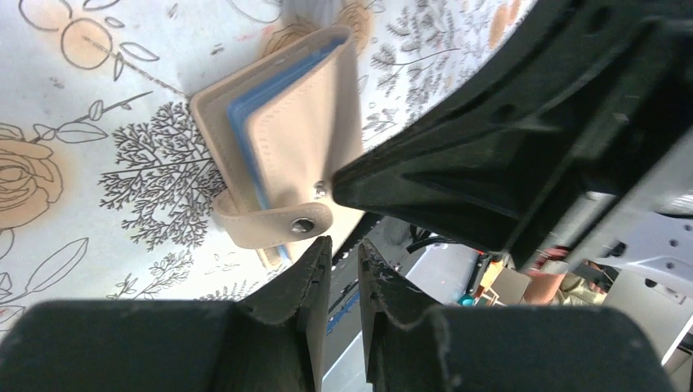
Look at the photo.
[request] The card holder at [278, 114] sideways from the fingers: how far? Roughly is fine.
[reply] 0.02m left
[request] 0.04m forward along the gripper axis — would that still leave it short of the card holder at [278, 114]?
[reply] No
